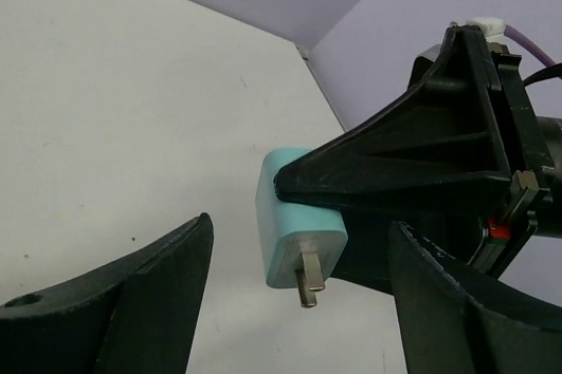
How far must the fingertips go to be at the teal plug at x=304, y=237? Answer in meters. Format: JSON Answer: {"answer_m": 0.005}
